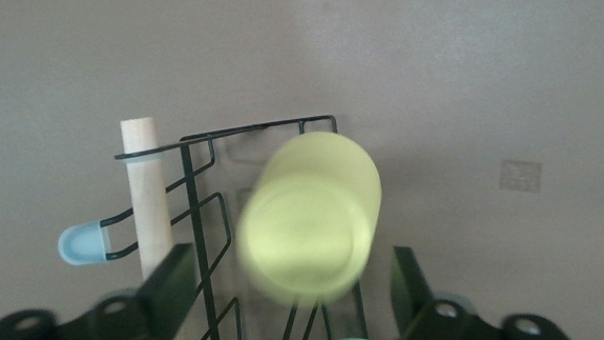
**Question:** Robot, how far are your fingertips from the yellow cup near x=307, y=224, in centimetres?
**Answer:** 1.9

